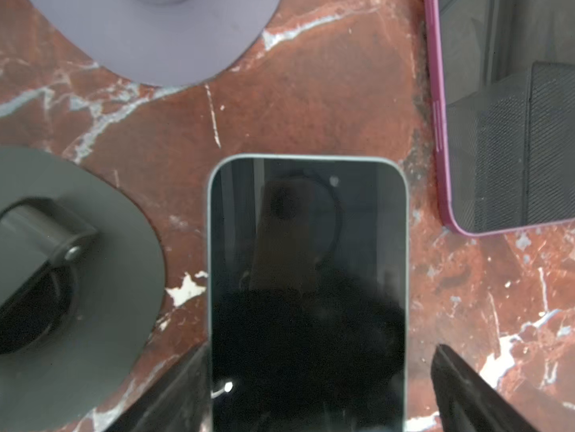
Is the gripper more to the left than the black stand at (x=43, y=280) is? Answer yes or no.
No.
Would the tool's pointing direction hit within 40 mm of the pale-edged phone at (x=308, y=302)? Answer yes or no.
Yes.
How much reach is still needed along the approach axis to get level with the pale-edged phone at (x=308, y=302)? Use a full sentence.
Depth-wise, along the approach, the pale-edged phone at (x=308, y=302) lies in front of the fingers by 9 mm.
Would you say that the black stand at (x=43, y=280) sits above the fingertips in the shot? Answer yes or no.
Yes.
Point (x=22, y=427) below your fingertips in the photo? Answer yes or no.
Yes.
